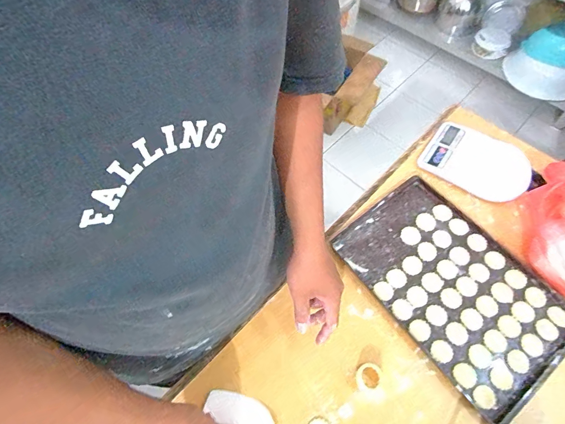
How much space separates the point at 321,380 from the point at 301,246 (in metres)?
0.24

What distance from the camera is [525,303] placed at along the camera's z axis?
23.55 inches

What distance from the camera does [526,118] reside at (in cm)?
178.5

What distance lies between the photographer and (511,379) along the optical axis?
1.808 feet

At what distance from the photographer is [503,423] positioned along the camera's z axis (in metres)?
0.53

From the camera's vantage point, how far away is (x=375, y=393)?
21.67 inches

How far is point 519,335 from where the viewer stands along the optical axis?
57.9 cm

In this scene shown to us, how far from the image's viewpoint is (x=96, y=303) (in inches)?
10.22

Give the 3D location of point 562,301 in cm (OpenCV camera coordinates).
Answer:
(48.2, 15.1, 59.1)

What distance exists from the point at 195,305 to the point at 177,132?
0.18 m

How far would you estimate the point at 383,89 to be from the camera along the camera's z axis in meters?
1.76

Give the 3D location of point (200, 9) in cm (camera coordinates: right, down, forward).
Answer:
(-4.1, -10.1, 16.6)

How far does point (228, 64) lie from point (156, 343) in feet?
0.99

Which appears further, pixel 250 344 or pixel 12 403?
pixel 250 344

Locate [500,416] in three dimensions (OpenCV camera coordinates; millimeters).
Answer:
(331, 307, 533)

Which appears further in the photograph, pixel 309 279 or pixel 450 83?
pixel 450 83

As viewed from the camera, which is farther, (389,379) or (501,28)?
(501,28)

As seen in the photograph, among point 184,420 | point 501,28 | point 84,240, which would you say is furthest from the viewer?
point 501,28

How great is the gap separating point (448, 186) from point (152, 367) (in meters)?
0.61

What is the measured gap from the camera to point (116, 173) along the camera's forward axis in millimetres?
185

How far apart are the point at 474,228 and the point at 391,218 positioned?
15.3cm

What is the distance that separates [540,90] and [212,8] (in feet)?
6.76

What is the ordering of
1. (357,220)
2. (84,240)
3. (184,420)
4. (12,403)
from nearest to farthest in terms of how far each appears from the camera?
(84,240) < (12,403) < (184,420) < (357,220)
